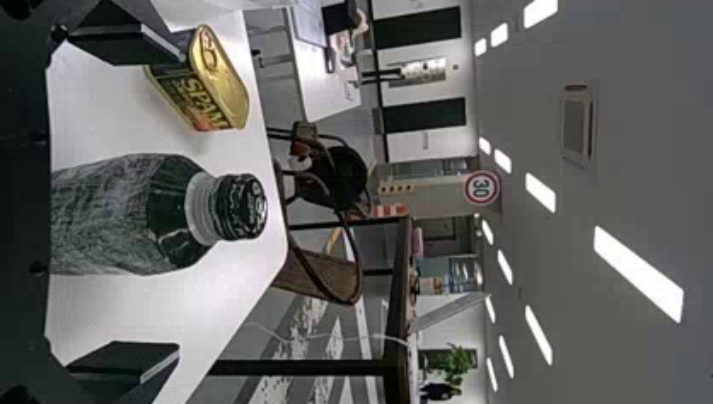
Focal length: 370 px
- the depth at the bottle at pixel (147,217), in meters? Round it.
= 0.2
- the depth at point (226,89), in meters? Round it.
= 0.4
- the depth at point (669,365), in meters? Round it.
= 2.7
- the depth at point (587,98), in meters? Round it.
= 3.4
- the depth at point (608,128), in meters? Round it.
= 3.2
